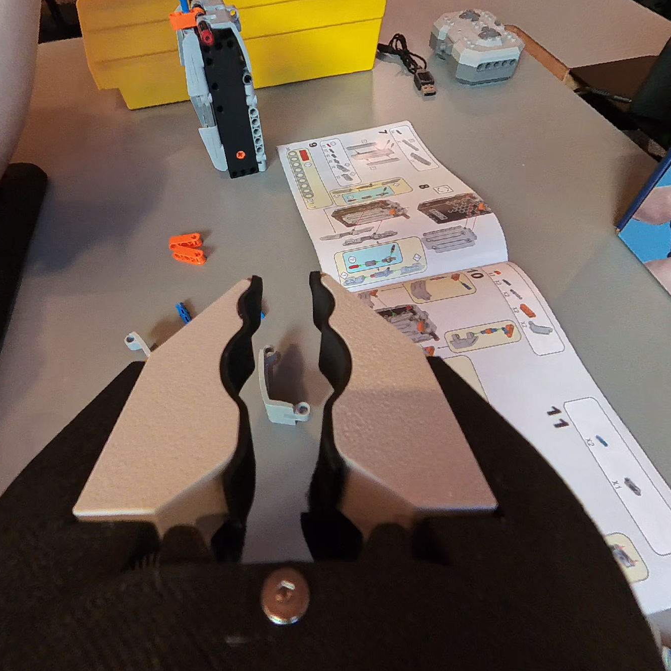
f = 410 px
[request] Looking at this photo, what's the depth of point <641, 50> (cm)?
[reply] Somewhere near 44.8 cm.
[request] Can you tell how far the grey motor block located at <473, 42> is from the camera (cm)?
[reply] Approximately 39.1 cm.
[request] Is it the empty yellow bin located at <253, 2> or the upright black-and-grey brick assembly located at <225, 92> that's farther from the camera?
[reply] Probably the empty yellow bin.
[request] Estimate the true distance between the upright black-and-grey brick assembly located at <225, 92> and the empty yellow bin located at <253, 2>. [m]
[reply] Looks like 0.140 m.
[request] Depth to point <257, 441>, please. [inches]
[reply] I'd estimate 8.5 in.
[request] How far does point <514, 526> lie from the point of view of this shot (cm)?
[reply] I'd estimate 6.7 cm.
